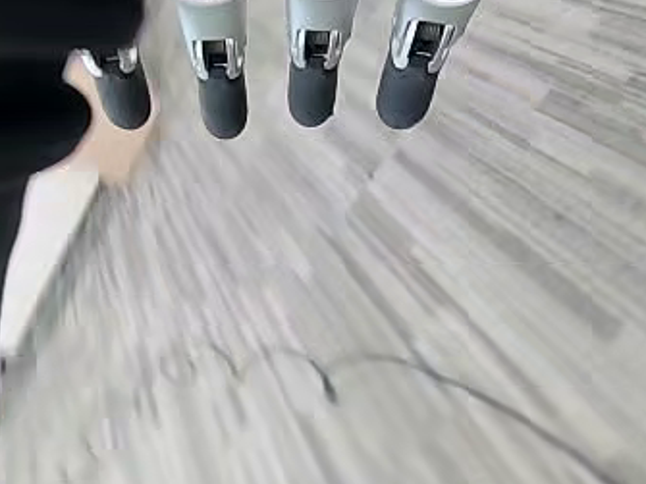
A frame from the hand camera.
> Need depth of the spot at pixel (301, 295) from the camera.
48.3 inches.
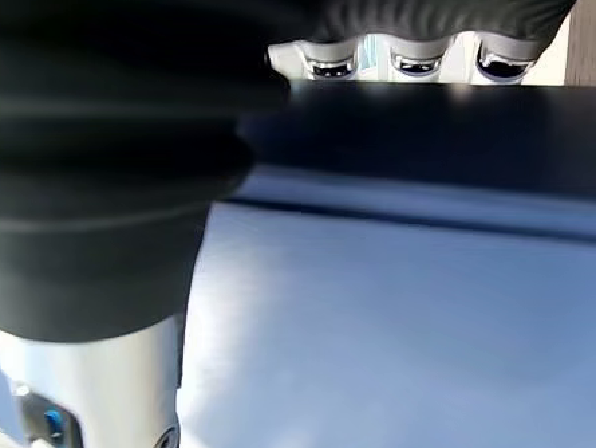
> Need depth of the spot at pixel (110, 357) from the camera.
3.2 inches.
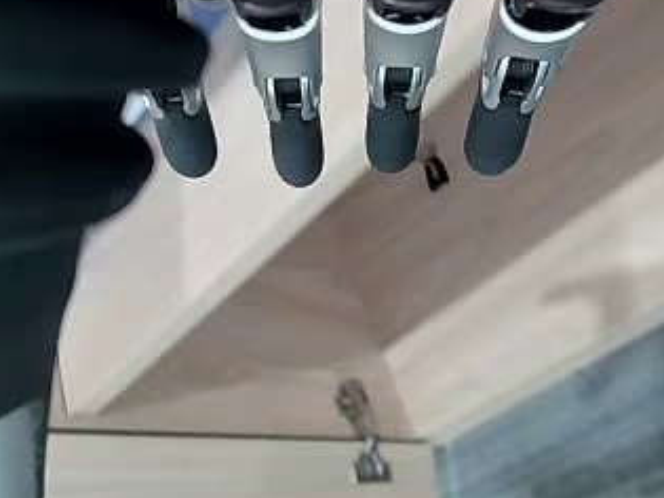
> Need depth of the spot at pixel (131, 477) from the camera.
16.1 inches.
